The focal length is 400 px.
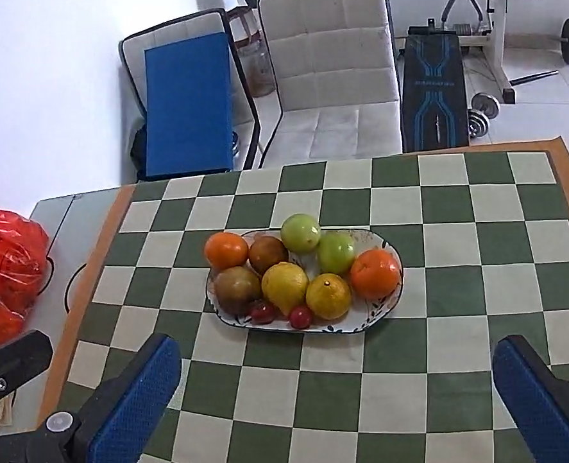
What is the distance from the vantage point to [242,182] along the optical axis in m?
0.70

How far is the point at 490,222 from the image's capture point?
0.52m

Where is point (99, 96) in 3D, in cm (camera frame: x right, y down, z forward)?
(-60.3, -42.3, 111.5)

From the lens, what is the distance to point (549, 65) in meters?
1.77

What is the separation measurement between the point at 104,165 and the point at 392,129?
35.46 inches

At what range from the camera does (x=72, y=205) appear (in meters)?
0.82

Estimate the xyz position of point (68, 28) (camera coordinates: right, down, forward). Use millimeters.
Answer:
(-660, -584, 932)

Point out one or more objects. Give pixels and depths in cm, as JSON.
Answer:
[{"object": "green-and-white checkered table", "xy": [402, 394], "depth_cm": 42.2}, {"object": "oval patterned plate", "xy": [381, 314], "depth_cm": 46.2}]

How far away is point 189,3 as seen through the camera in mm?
1589

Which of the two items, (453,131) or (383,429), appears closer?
(383,429)

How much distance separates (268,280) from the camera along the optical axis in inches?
19.48

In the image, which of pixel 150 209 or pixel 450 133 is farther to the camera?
pixel 450 133

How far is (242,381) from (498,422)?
32.1 cm

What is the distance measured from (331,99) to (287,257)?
0.85 m

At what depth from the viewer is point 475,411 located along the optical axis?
0.38 meters

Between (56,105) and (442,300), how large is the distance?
1.07 metres

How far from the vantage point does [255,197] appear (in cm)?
67.4

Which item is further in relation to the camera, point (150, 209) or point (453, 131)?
point (453, 131)
